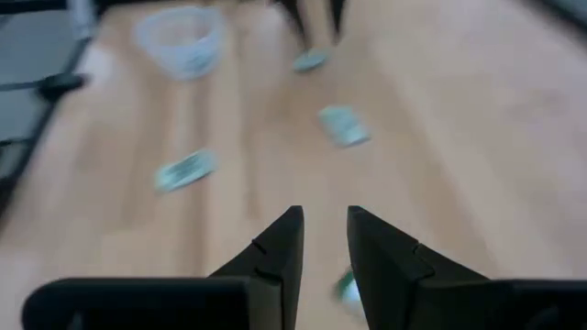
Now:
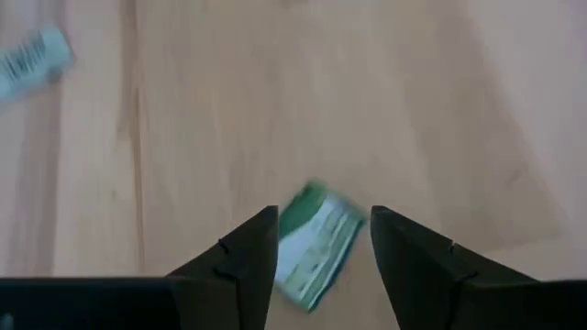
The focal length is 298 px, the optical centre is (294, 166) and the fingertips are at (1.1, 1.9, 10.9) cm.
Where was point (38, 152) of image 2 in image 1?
[193, 220]
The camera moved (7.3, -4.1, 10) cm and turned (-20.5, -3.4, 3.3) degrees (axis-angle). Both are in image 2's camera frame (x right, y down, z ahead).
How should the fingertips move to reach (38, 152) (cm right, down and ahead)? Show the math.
In image 1: (193, 220)
Lens distortion: small
With the camera's turn undone = (193, 220) rotated by (20.5, 3.4, -3.3) degrees = (213, 117)
Parallax in x = 213 - 38 = 175 px
Pixels from centre = 213 - 294 = -81 px
Depth = (focal length × move right - pixels from centre × move ahead) / parallax = (298 × 7.3 - (-81) × 10) / 175 = (2175.4 - (-810)) / 175 = 2985.4 / 175 = 17.1 cm
Right of the camera ≈ -14.9 cm
Down from the camera ≈ -0.8 cm
Offset = (right, down, depth) - fingertips = (-14.9, -0.8, 17.1) - (1.1, 1.9, 10.9) = (-16.0, -2.7, 6.2) cm
Between the fingers? no
